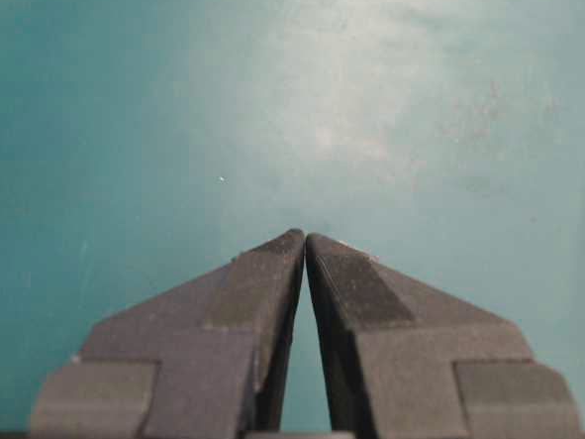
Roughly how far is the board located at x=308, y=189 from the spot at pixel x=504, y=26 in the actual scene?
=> about 5.2 in
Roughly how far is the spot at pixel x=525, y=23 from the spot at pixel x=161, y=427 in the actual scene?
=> about 11.0 in
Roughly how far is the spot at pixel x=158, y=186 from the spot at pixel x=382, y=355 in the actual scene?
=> about 6.8 in
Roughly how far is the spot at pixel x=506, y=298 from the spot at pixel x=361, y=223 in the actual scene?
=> about 2.3 in
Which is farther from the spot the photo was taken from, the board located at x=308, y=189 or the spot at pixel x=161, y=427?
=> the board located at x=308, y=189
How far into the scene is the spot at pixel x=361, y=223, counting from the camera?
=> about 9.3 in
